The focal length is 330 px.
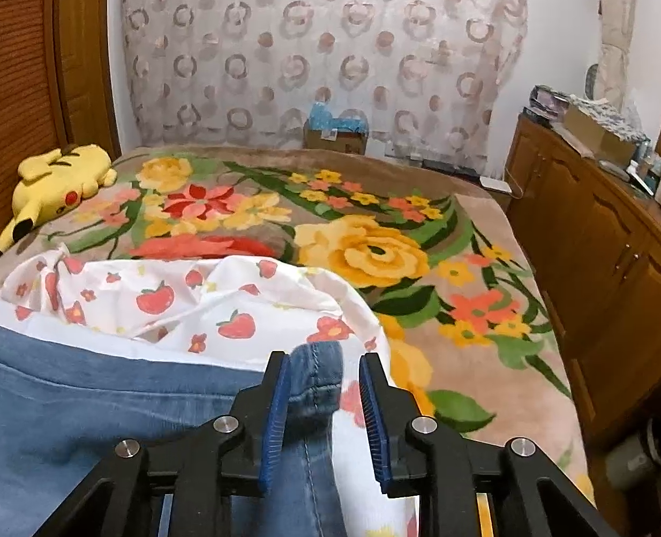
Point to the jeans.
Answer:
[59,395]

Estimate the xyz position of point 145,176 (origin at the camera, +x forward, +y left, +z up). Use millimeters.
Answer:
(935, 579, 296)

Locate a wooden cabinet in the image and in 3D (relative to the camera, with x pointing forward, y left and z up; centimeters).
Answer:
[611, 256], at (78.3, -86.3, 4.7)

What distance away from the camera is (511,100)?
135.9cm

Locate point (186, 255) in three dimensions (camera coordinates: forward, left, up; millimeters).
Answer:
(675, 302, 28)

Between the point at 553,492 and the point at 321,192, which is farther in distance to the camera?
the point at 321,192

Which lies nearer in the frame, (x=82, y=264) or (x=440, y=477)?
(x=440, y=477)

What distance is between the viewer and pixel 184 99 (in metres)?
1.55

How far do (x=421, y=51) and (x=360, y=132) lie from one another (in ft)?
1.66

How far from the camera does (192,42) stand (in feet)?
4.45

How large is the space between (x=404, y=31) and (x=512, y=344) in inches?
56.24

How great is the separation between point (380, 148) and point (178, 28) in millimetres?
1246

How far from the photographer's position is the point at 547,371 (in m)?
0.47

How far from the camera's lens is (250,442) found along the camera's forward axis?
7.4 cm

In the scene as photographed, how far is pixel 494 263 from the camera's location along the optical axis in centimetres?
71.7

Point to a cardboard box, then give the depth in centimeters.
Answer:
(335, 135), 145.5 centimeters

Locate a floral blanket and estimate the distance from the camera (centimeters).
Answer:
(365, 245), 72.4 centimeters

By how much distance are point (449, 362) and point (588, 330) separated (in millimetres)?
726

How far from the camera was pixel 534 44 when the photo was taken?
1.16 m

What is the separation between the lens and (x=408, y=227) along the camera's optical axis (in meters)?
0.81

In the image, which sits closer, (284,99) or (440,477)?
(440,477)
